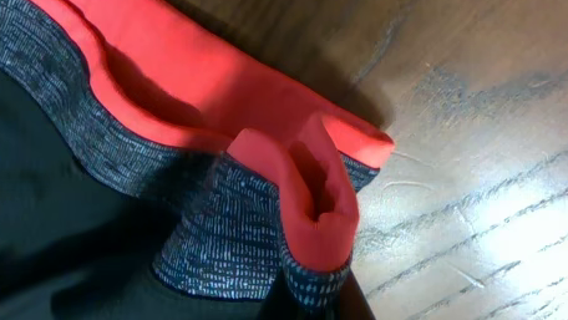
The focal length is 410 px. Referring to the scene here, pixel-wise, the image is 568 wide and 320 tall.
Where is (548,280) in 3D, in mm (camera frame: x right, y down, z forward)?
(104, 47, 151)

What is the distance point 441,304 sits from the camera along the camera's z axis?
16.8cm

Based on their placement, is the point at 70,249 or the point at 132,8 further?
the point at 70,249

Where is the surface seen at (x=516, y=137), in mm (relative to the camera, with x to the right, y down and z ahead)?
(81, -8, 135)

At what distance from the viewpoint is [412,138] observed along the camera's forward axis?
0.474ft

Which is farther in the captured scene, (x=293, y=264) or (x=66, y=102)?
(x=66, y=102)

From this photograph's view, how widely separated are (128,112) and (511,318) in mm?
174

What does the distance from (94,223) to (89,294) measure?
0.03 m

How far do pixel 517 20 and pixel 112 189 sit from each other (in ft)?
0.55

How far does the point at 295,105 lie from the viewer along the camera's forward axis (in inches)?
5.73

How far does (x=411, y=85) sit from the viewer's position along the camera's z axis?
0.451 feet

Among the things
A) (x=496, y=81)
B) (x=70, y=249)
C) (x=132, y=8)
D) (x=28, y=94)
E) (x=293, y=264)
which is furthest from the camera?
(x=70, y=249)

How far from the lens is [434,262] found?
161 mm

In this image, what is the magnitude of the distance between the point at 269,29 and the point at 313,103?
3.1 centimetres

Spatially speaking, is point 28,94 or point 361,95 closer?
point 361,95

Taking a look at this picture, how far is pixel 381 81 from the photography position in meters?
0.14

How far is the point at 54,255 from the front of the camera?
20.3 cm

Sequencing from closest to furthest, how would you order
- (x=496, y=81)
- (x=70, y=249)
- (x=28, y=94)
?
(x=496, y=81)
(x=28, y=94)
(x=70, y=249)

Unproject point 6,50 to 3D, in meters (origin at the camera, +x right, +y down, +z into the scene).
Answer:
(-0.110, -0.044, 0.167)

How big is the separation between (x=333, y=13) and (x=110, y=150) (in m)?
0.10

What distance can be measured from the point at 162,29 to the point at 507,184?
0.456ft

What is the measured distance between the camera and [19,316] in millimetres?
220

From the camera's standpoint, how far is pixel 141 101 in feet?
0.54
